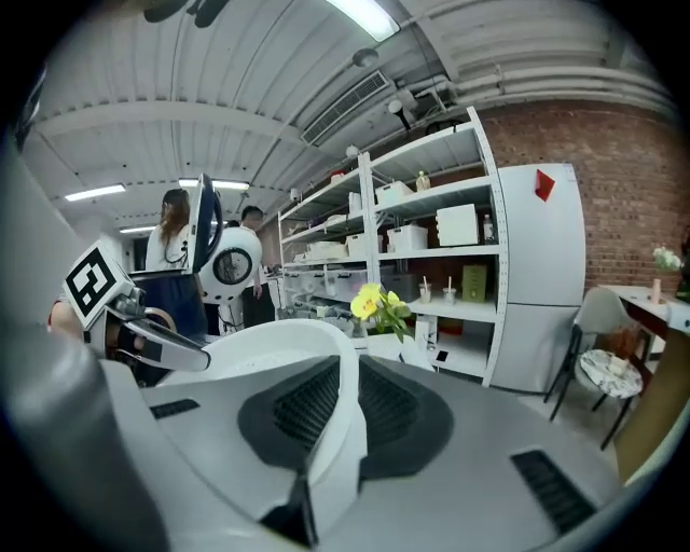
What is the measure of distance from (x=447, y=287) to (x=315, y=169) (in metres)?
3.02

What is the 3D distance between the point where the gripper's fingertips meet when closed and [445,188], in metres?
1.20

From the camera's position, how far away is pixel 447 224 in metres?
0.96

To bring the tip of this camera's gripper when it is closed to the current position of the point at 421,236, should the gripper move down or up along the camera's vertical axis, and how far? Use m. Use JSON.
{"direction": "up", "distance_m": 0.422}

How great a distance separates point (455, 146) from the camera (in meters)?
0.91

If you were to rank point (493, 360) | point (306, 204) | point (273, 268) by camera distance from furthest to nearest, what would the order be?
point (273, 268) > point (306, 204) > point (493, 360)

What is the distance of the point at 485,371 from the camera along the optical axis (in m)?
0.81

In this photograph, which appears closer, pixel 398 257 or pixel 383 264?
pixel 398 257

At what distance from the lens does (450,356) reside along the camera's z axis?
107.2 cm

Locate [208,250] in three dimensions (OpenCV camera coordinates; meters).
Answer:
(-0.336, -0.067, 0.316)

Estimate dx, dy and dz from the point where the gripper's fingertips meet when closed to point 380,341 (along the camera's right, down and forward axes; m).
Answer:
(0.063, 0.061, 0.179)

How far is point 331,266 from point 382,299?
5.571ft

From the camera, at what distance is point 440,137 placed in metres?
0.83

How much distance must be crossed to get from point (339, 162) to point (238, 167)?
6.022 ft

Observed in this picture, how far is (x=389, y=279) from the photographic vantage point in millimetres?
1319

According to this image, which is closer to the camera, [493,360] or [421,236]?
[493,360]

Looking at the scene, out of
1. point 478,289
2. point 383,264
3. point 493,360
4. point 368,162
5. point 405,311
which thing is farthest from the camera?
point 383,264

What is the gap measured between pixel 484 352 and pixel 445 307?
0.54 m

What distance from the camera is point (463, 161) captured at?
111.0 cm

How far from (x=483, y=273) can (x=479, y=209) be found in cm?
64.6

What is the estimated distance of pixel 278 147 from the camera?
1998mm

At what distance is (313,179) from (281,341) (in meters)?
3.27

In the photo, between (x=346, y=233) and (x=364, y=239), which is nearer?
(x=364, y=239)

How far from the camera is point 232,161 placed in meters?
2.02

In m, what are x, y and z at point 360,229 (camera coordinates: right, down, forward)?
(0.149, -0.662, 2.122)

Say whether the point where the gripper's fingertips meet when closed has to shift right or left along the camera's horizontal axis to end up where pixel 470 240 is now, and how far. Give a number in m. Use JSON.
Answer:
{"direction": "right", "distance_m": 0.766}

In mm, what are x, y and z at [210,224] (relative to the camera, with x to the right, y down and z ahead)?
(-307, -120, 288)
